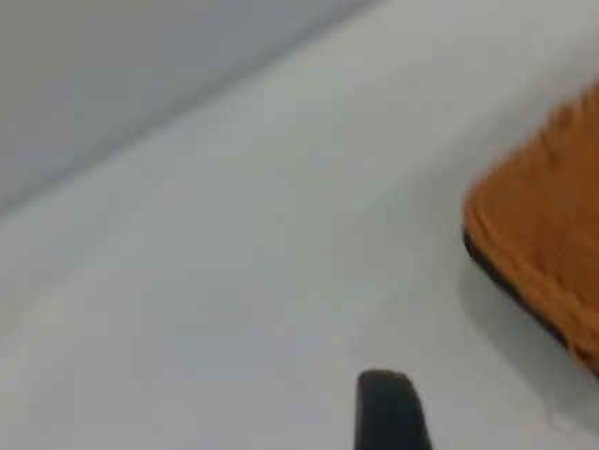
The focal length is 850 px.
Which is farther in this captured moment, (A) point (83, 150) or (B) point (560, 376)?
(A) point (83, 150)

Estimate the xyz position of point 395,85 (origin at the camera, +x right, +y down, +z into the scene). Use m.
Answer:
(0.083, -0.120, 0.742)

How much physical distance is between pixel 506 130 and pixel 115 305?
13.79 inches

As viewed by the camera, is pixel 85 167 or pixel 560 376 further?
pixel 85 167

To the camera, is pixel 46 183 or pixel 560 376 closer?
pixel 560 376

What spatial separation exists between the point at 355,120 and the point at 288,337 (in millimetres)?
201

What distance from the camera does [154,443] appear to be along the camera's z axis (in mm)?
647

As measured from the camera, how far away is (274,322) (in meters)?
0.667

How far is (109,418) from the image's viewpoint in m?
0.668

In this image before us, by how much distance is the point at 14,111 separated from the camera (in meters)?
0.721

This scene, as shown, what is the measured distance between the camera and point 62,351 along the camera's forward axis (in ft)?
2.325

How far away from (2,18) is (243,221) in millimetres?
247

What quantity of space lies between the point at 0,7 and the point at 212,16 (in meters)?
0.181

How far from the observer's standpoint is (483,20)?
74.8cm

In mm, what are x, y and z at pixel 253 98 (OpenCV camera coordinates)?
(-42, -115, 778)

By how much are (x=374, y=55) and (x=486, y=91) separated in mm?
108

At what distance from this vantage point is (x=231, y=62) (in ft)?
2.602

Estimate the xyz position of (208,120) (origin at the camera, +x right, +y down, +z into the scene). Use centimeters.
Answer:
(-8.3, -9.5, 78.0)

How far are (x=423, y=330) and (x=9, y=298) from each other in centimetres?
36.7

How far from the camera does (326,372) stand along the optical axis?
2.085ft

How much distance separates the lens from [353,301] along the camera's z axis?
657 millimetres
